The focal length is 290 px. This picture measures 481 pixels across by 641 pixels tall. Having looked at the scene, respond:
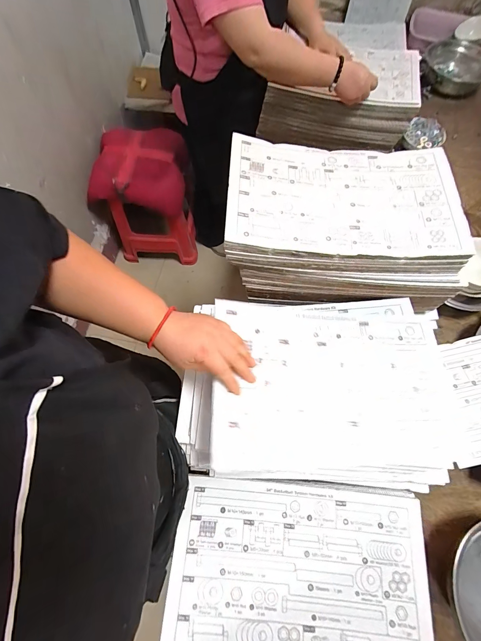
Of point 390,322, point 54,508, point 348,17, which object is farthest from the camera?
point 348,17

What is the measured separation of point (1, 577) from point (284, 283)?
1.575 ft

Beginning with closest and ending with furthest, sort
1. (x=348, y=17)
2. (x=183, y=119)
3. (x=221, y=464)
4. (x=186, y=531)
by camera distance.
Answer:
1. (x=221, y=464)
2. (x=186, y=531)
3. (x=183, y=119)
4. (x=348, y=17)

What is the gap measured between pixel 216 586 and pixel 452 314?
792 millimetres

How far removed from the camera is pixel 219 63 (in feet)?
2.606

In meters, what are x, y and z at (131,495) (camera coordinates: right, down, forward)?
(-0.083, 0.132, 0.218)

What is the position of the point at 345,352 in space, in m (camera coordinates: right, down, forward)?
(0.175, 0.053, 0.483)

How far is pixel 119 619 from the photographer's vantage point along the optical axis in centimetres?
19.5

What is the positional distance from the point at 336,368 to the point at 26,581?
0.418 m

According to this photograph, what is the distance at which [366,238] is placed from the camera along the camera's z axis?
475 mm

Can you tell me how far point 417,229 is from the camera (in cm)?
48.0

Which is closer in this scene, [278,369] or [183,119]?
[278,369]

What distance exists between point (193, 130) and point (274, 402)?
40.60 inches

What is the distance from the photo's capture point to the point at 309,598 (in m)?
0.445

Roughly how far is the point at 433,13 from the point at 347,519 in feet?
6.191

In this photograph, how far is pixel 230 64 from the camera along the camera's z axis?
0.787 meters

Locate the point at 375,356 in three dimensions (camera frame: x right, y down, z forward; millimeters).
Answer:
(229, 61, 489)

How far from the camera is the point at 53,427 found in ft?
0.588

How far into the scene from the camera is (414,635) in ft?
1.401

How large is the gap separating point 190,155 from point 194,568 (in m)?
1.268

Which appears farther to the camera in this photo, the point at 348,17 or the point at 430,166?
the point at 348,17

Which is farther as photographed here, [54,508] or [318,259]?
[318,259]

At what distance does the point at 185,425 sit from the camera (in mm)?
467
